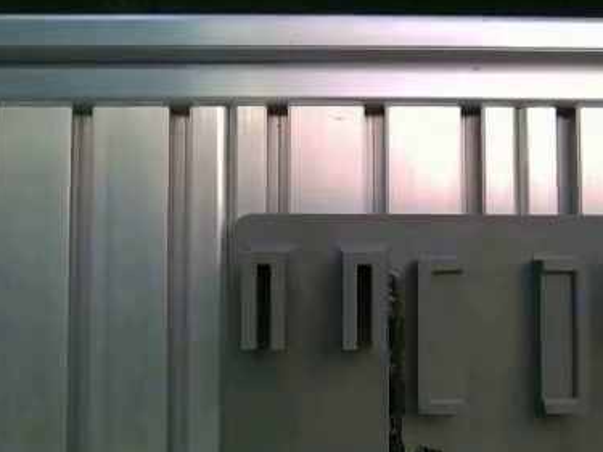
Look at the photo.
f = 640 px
### Let me know the depth of the grey fixture plate at pixel x=324, y=438. [centimetres]
24.8 centimeters.

### If you stretched a string from the grey fixture plate at pixel x=324, y=438 straight to the spot at x=338, y=375, how long would it be? [centimetres]
2.5 centimeters.

### What distance is there between the spot at x=553, y=139 and the spot at x=258, y=31? [centimetres]
12.9 centimeters.

### What is the distance between the camera and the spot at x=258, y=31? [centimetres]
26.0 centimeters.

